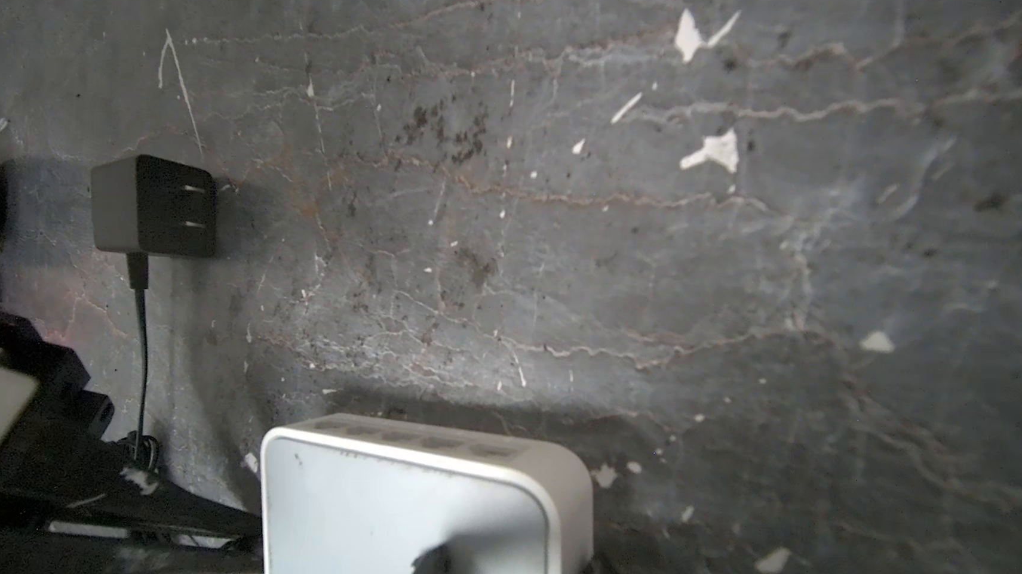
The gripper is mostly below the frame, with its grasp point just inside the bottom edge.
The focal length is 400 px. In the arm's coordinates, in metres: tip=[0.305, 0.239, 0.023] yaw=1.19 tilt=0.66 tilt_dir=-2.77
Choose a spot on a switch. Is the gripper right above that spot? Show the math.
Switch: at (402, 526)
Going straight down, the gripper lands at: (514, 570)
Error right in the picture ≈ -0.027 m
Error up in the picture ≈ 0.008 m
Picture right, in the arm's axes = (cos(yaw), sin(yaw)) = (cos(1.19), sin(1.19)) = (0.372, 0.928)
Picture up, in the arm's axes = (-sin(yaw), cos(yaw)) = (-0.928, 0.372)
Move = error right * picture right + error up * picture up = -0.027 * (0.372, 0.928) + 0.008 * (-0.928, 0.372) = (-0.017, -0.022) m
New position = tip + move = (0.305, 0.239) + (-0.017, -0.022) = (0.288, 0.217) m
Length of the move = sqrt((-0.017)^2 + (-0.022)^2) = 0.028 m
Lined up (within 0.02 m)? 0.028 >= 0.02, so no
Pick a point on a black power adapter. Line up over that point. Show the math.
Black power adapter: at (155, 204)
Going straight down, the gripper lands at: (514, 570)
Error right in the picture ≈ -0.154 m
Error up in the picture ≈ 0.101 m
Picture right, in the arm's axes = (cos(yaw), sin(yaw)) = (cos(1.19), sin(1.19)) = (0.372, 0.928)
Picture up, in the arm's axes = (-sin(yaw), cos(yaw)) = (-0.928, 0.372)
Move = error right * picture right + error up * picture up = -0.154 * (0.372, 0.928) + 0.101 * (-0.928, 0.372) = (-0.151, -0.105) m
New position = tip + move = (0.305, 0.239) + (-0.151, -0.105) = (0.154, 0.134) m
Length of the move = sqrt((-0.151)^2 + (-0.105)^2) = 0.184 m
Already lined up (within 0.02 m)? 0.184 >= 0.02, so no
